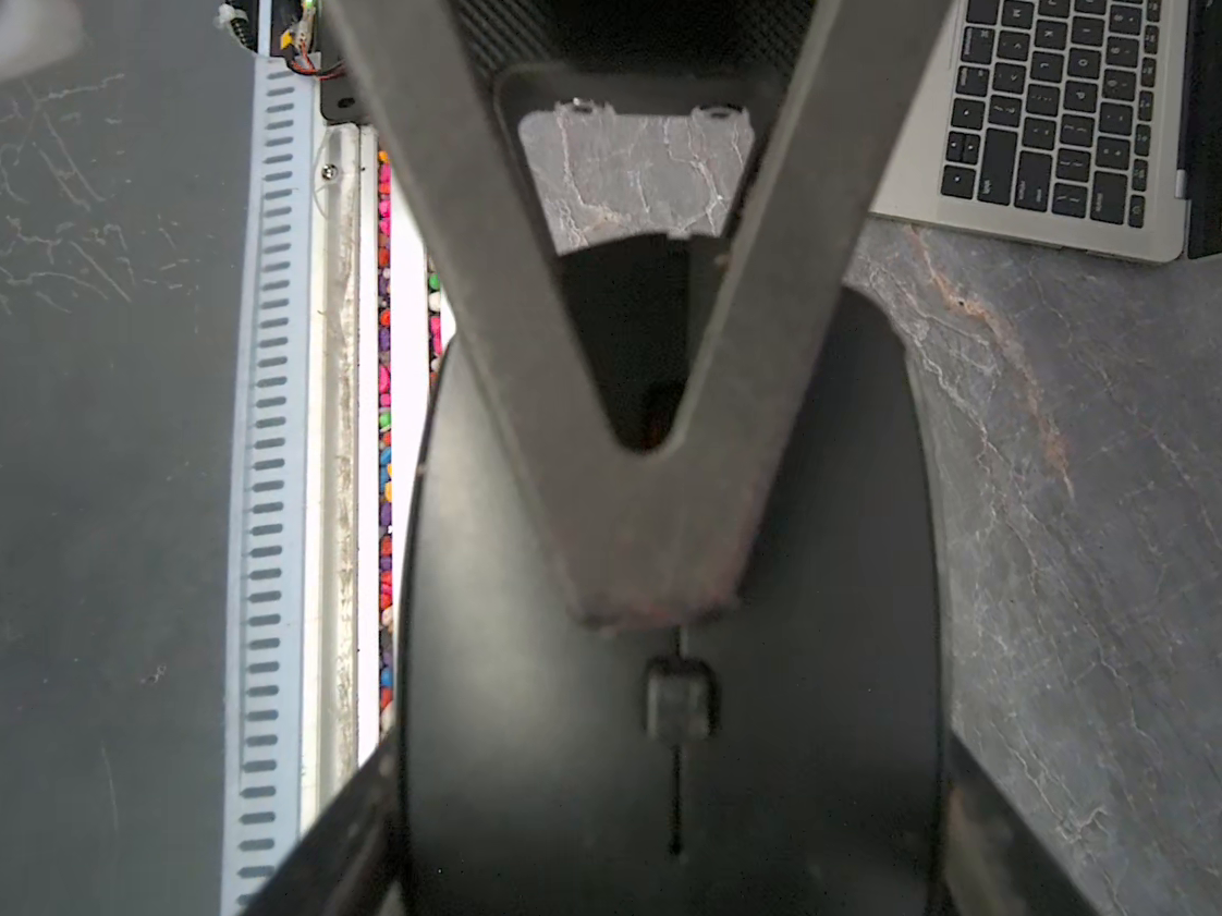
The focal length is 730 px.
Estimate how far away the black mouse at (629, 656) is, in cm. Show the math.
Physical size: about 5.4 cm
Opposite edges: (402, 656), (942, 656)
Size in pixels = 942 - 402 = 540 px
Depth = focal length * physical size / size in pixels = 730 * 5.4 / 540 = 7.3 cm
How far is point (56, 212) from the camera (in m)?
0.453
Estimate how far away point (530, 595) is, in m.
0.073
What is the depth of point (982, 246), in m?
0.386
